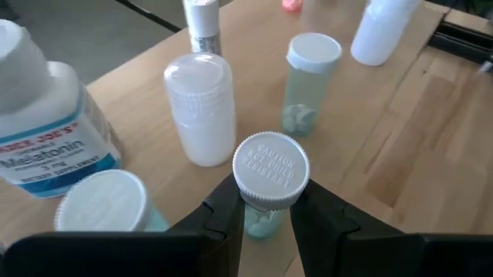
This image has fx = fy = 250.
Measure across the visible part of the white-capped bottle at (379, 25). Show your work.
Physical size ~ 3.5 cm
Endpoints: (363, 17), (400, 37)
Size in pixels = sqrt((400 - 363)**2 + (37 - 17)**2) = 42 px
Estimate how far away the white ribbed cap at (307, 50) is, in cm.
12.5
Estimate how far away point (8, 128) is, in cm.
9.8
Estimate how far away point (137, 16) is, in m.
2.159
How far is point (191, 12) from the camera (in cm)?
13.5
